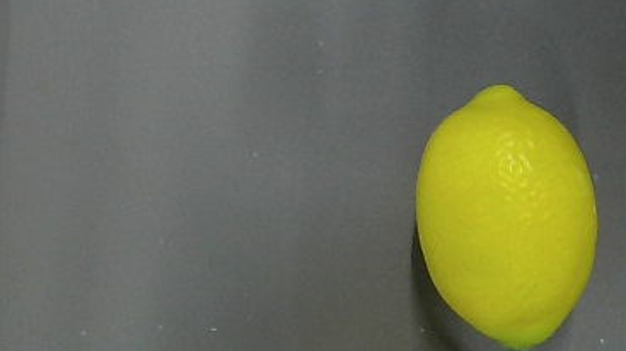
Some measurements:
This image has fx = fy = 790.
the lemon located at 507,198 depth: 0.263 m
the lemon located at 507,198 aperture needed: 0.071 m
